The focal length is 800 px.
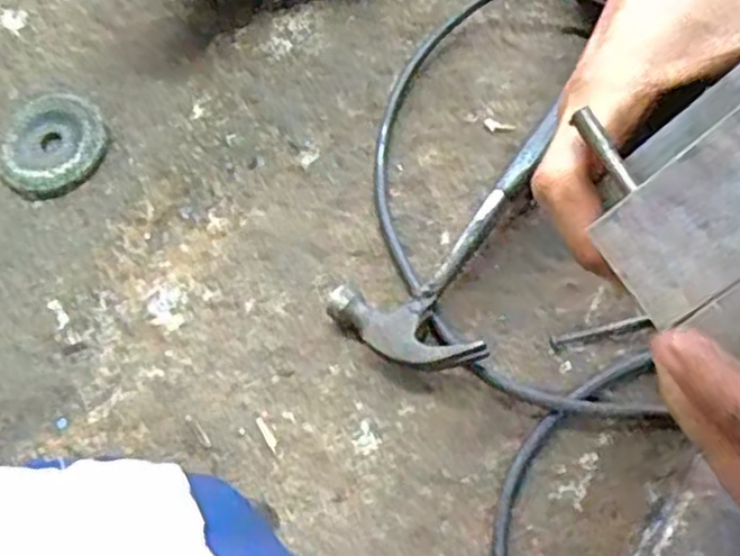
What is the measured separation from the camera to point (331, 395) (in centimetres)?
50.9

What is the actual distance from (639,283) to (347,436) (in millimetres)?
297

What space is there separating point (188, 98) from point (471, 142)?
0.702ft

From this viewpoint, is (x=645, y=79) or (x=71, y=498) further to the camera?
(x=71, y=498)

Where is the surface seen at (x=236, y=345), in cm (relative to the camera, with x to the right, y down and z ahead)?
(-8.5, 4.2, 52.5)

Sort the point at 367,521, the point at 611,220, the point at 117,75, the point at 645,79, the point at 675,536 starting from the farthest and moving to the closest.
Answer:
the point at 117,75 → the point at 367,521 → the point at 675,536 → the point at 645,79 → the point at 611,220

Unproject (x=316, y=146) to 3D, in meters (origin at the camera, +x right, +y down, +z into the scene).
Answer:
(-0.038, -0.095, 0.575)

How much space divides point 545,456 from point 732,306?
281 millimetres

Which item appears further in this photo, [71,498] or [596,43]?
[71,498]

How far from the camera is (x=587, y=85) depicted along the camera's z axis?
0.877ft

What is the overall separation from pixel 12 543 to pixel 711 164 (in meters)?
0.349

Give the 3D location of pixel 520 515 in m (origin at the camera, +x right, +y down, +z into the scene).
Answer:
(0.087, 0.135, 0.470)

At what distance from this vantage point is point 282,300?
0.535 metres

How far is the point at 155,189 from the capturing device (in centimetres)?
58.2

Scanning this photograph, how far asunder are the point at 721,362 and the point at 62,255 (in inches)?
18.40

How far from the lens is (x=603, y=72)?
26.7 centimetres

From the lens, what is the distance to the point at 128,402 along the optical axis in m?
0.521

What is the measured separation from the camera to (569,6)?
0.596 metres

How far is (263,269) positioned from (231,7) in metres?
0.212

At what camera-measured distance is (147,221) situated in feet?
1.885

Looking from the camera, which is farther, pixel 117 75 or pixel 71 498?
pixel 117 75

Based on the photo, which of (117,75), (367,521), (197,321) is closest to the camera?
(367,521)

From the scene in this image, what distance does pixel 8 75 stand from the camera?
0.627 meters
